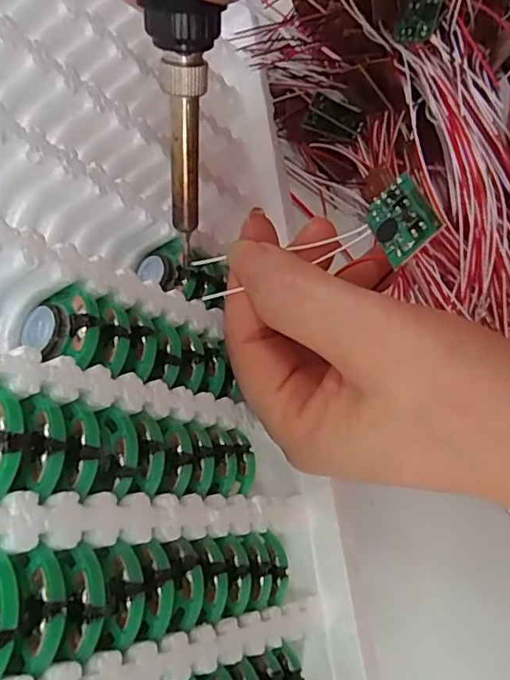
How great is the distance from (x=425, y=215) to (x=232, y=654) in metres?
0.133

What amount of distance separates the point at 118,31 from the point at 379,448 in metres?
0.171

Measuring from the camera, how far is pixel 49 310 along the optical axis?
0.145m

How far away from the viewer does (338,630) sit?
7.35 inches

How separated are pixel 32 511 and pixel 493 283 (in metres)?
0.196

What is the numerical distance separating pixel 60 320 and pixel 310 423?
77 millimetres

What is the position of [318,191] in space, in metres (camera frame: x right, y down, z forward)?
(0.033, -0.076, 0.279)

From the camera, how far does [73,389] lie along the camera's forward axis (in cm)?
13.5

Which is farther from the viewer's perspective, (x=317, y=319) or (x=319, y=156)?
(x=319, y=156)

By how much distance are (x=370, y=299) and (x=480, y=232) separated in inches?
4.13

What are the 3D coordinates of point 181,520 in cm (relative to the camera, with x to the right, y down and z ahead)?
(-2.0, 4.9, 15.1)

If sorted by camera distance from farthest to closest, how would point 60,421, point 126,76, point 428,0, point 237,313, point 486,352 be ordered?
point 428,0, point 126,76, point 237,313, point 486,352, point 60,421

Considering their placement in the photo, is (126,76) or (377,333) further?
(126,76)

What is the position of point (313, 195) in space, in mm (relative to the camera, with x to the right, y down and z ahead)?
(30, -74, 280)

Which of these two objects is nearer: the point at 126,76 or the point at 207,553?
the point at 207,553

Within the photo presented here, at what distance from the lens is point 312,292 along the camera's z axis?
0.504ft

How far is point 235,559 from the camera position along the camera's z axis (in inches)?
6.40

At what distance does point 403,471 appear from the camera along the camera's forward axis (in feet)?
0.525

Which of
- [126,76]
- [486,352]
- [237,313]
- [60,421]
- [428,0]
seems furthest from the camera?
[428,0]

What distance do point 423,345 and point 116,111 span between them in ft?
0.419

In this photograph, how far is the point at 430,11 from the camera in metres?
0.248

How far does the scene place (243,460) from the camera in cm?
18.1

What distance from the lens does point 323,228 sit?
0.182 metres
